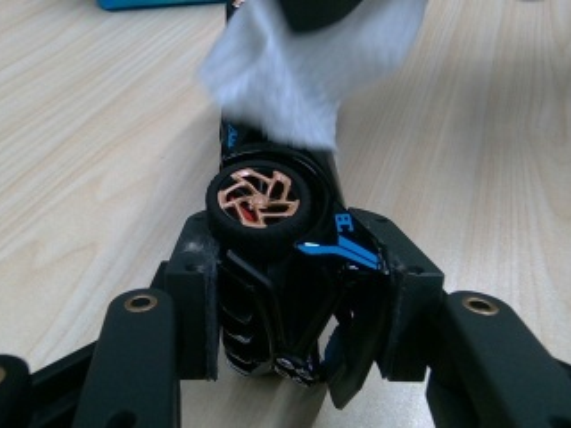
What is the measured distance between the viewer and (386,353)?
7.1 cm

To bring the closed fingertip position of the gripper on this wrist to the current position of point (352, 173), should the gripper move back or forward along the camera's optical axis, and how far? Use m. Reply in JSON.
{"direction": "forward", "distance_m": 0.067}

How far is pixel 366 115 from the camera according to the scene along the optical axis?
0.209 m

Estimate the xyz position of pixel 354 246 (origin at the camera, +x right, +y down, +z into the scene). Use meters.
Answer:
(0.013, 0.006, 0.076)

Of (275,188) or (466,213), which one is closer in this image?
(275,188)

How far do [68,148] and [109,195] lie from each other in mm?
40

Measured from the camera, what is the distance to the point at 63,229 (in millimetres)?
148

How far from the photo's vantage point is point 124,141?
0.182 meters

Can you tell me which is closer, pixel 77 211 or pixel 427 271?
pixel 427 271

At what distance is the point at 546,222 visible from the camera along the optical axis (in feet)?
0.563

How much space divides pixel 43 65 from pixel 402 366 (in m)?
0.249

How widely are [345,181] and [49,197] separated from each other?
5.10 inches

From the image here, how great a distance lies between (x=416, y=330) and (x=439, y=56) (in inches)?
9.12

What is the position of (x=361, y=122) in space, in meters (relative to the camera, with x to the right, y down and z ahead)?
(0.039, -0.048, 0.204)

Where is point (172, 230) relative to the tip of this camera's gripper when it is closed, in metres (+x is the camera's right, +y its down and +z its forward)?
(-0.045, -0.001, 0.038)

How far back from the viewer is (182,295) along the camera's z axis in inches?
2.51

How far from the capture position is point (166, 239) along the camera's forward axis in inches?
5.88

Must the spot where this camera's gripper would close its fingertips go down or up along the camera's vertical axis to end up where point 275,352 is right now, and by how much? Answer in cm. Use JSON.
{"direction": "down", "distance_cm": 2.0}

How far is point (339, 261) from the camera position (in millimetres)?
74

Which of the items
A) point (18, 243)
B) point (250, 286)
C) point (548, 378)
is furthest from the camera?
point (18, 243)

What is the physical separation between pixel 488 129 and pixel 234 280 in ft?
0.609

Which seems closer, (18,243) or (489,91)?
(18,243)

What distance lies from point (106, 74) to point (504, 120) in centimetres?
22.1

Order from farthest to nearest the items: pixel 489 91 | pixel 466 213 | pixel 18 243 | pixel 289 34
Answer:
pixel 489 91, pixel 466 213, pixel 18 243, pixel 289 34

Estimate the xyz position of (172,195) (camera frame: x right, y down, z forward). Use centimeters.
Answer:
(-4.9, -0.8, 16.3)

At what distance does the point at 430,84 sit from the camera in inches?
9.12

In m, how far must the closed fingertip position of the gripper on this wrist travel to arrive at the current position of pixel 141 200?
0.078
